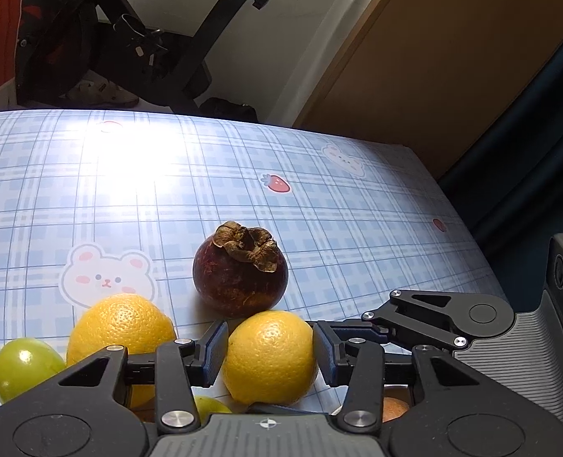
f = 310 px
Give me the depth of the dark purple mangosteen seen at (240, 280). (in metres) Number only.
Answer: 0.171
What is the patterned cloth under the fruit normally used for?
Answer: Covering a table
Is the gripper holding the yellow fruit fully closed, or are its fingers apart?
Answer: Its fingers are apart
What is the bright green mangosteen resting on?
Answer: The mangosteen is dark purple-brown, not bright green, and it rests on the checked cloth.
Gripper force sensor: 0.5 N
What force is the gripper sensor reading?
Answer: 0.5 N
